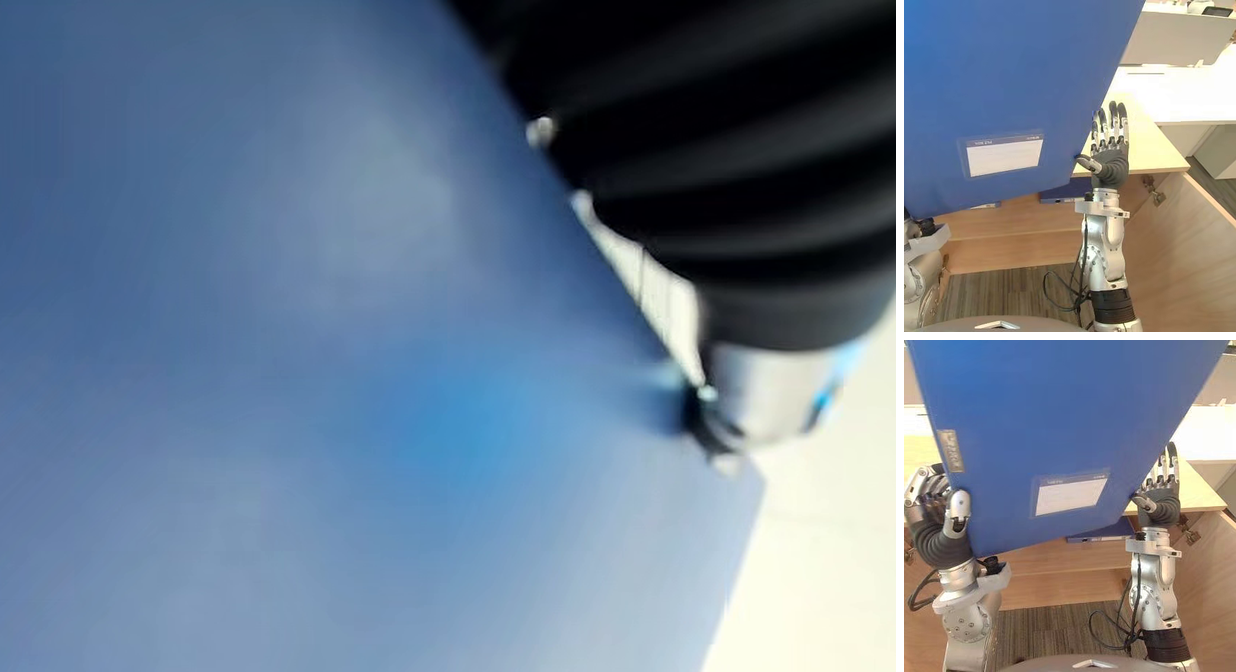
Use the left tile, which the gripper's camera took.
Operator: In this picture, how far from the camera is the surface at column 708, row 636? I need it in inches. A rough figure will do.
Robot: 7 in.
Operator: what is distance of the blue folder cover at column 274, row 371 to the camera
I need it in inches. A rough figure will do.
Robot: 2 in.
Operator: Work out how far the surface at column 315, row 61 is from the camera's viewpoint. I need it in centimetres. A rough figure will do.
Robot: 4 cm.
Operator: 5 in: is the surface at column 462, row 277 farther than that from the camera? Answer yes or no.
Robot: No.
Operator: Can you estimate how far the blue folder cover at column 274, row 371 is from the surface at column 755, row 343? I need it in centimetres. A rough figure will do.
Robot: 8 cm.
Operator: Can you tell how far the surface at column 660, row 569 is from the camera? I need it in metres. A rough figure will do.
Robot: 0.11 m.
